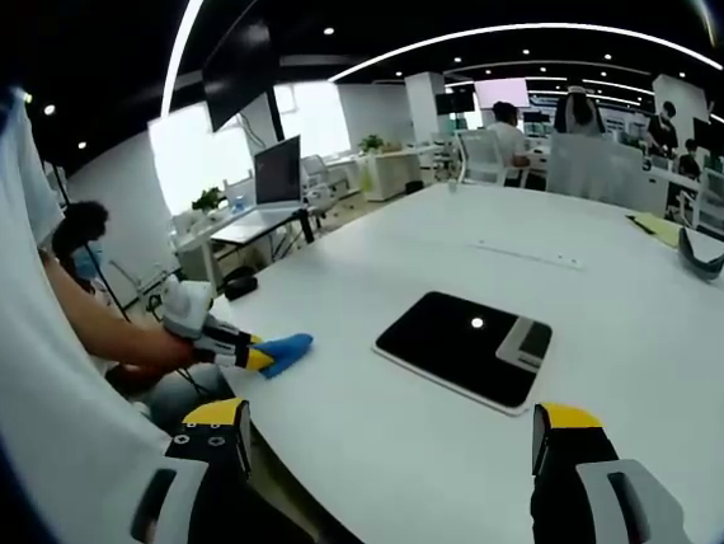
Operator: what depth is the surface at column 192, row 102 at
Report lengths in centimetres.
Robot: 303.7 centimetres
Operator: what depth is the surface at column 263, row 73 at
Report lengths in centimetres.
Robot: 62.4 centimetres
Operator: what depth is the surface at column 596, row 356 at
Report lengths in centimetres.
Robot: 24.3 centimetres
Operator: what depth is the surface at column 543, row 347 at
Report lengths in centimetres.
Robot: 28.7 centimetres
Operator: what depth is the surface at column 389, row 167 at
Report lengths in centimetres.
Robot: 400.1 centimetres
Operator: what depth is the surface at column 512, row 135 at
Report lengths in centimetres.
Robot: 172.3 centimetres
